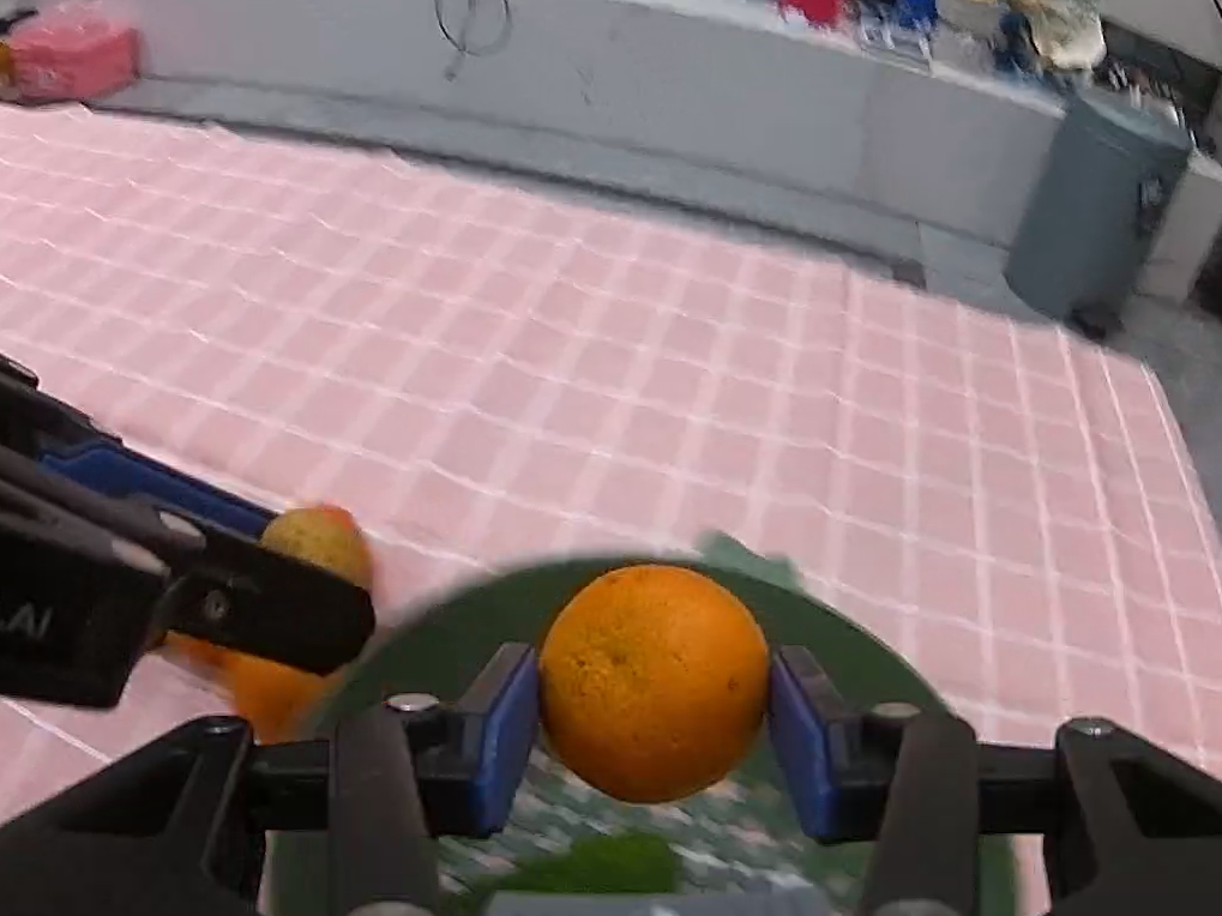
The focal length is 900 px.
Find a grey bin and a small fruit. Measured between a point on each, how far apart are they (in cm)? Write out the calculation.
Grey bin: at (1112, 174), depth: about 131.2 cm
Small fruit: at (652, 666), depth: about 13.5 cm
Offset across the image: about 90.5 cm
Depth offset = 131.2 - 13.5 = 117.7 cm
Distance = sqrt(offset across the image^2 + depth offset^2) = sqrt(90.5^2 + 117.7^2) = 148.5 cm
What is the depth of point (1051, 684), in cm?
36.3
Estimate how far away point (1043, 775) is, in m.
0.091
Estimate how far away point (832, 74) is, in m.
1.545
